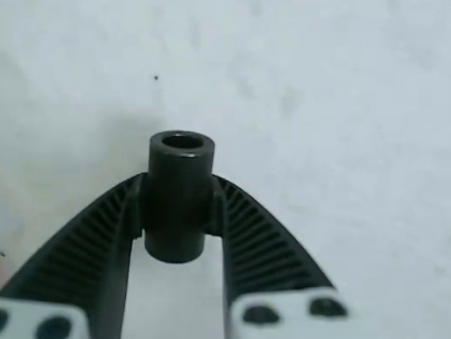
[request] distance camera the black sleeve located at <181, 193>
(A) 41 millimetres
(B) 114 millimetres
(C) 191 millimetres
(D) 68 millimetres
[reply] (B) 114 millimetres
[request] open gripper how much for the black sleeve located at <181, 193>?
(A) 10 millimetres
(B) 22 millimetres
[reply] (B) 22 millimetres
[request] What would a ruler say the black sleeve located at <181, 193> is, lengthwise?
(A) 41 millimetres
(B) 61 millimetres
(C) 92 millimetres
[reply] (A) 41 millimetres
